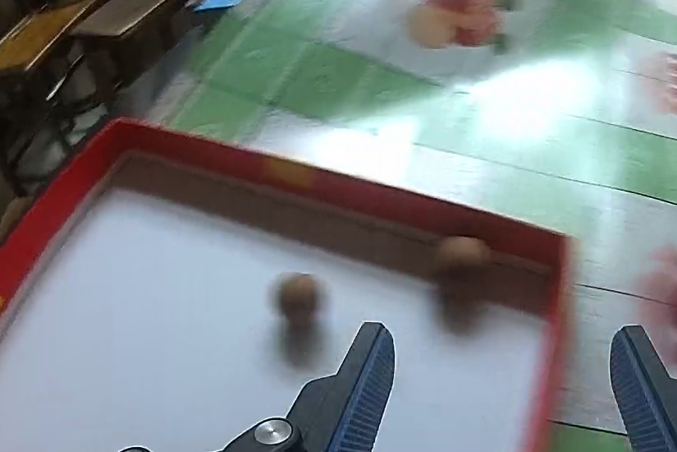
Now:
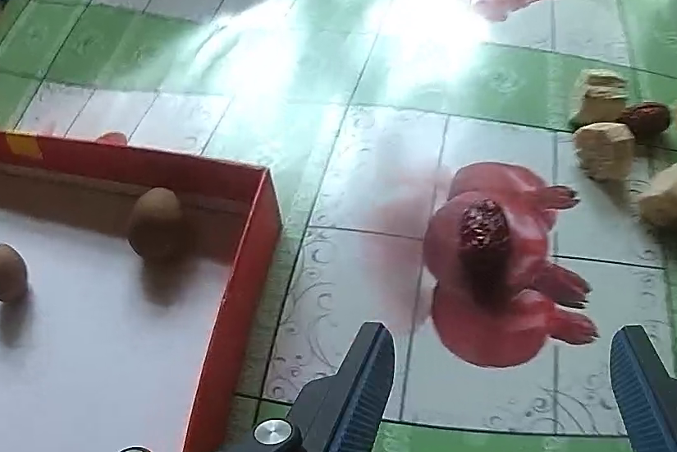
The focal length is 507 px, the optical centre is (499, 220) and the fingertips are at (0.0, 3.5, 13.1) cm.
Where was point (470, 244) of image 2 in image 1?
out of view
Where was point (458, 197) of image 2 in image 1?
out of view
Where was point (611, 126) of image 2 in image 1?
out of view
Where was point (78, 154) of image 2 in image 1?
[356, 191]
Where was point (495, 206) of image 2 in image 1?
out of view
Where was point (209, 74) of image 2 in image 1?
[461, 136]
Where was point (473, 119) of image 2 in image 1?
out of view
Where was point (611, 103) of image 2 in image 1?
out of view
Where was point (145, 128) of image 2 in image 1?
[407, 176]
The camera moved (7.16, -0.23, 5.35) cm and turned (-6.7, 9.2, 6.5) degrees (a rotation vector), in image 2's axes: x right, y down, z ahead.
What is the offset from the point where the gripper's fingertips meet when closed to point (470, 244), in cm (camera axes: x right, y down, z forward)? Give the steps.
In image 1: out of view, so can't triangulate
Estimated depth ≈ 16.8 cm
Right of the camera = (x - centre x) · depth / focal length = (470 - 499) · 16.8 / 507 = -1.0 cm
Down from the camera = (y - centre y) · depth / focal length = (244 - 220) · 16.8 / 507 = 0.8 cm
Offset = (right, down, depth) - fingertips = (-1.0, 0.8, 16.8) - (0.0, 3.5, 13.1) = (-1.0, -2.7, 3.7) cm
Between the fingers? no
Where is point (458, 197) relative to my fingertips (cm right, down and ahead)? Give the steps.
In image 1: out of view, so can't triangulate
Estimated depth ≈ 19.4 cm
Right of the camera = (x - centre x) · depth / focal length = (458 - 499) · 19.4 / 507 = -1.6 cm
Down from the camera = (y - centre y) · depth / focal length = (197 - 220) · 19.4 / 507 = -0.9 cm
Offset = (right, down, depth) - fingertips = (-1.6, -0.9, 19.4) - (0.0, 3.5, 13.1) = (-1.6, -4.4, 6.3) cm
Between the fingers? no
